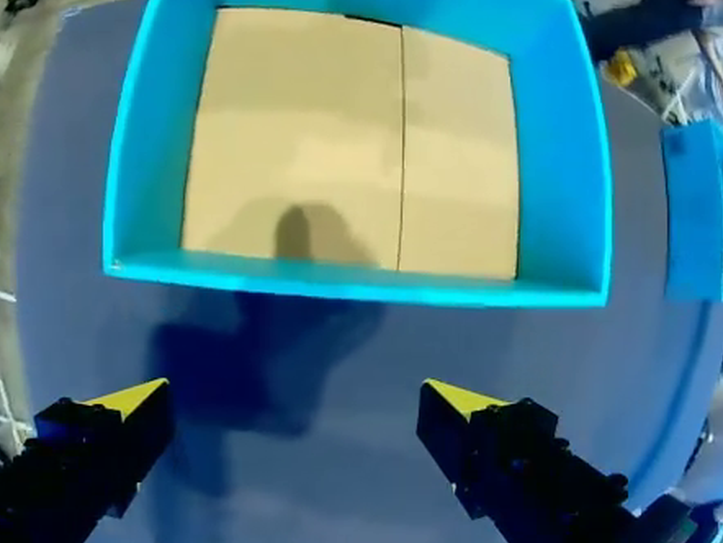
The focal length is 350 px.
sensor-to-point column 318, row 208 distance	32.2 centimetres
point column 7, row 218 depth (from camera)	82.2 centimetres
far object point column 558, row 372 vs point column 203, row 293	point column 558, row 372
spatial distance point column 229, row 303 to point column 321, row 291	16.1 centimetres
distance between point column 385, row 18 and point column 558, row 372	48.5 centimetres
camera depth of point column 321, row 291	19.3 centimetres
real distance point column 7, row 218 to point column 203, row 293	136.6 centimetres
